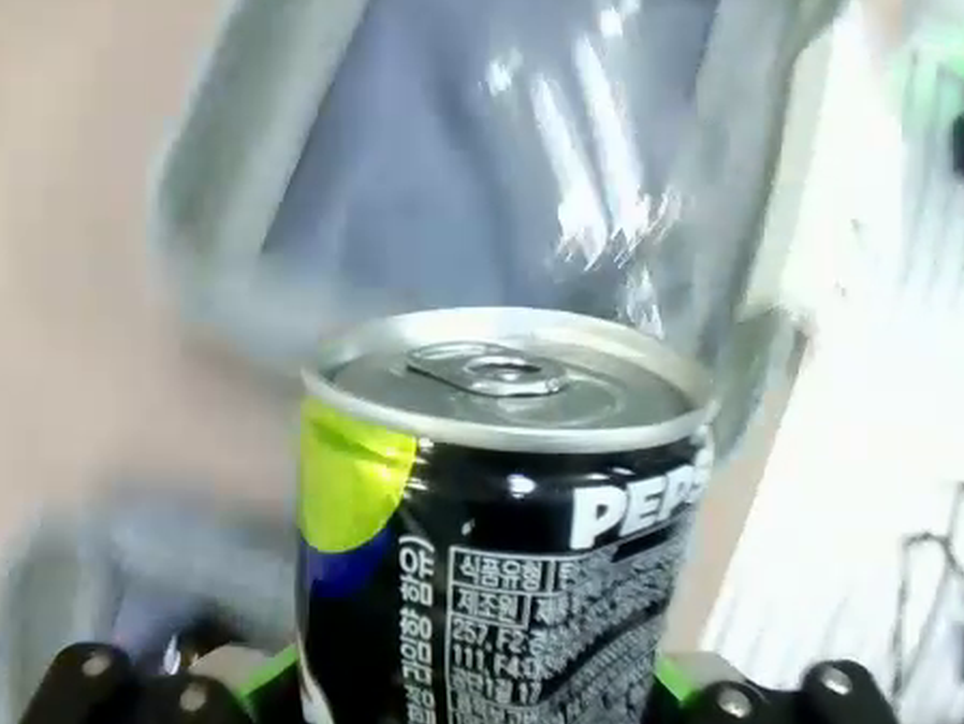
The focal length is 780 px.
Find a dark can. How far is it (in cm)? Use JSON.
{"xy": [509, 460], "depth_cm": 8.1}
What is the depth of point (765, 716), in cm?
9.9
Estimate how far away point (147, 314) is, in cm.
32.7
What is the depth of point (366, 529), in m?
0.09
